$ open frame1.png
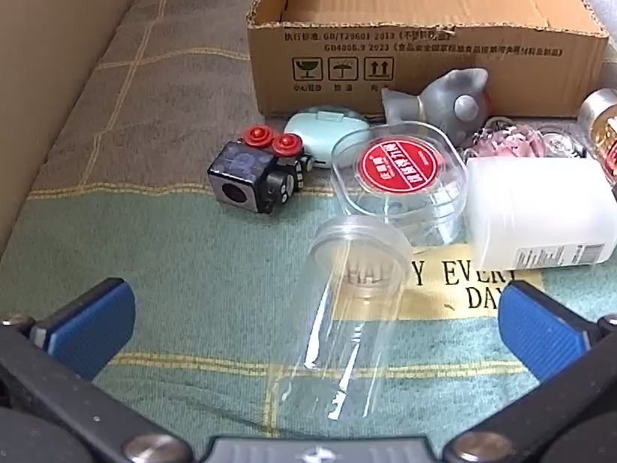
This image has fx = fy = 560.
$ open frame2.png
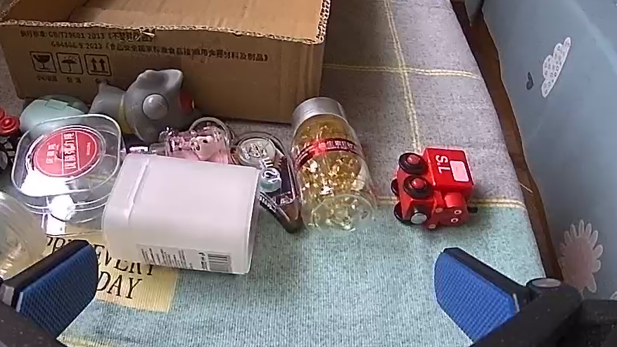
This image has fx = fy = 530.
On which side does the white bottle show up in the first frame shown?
Right.
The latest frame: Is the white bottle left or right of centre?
Left.
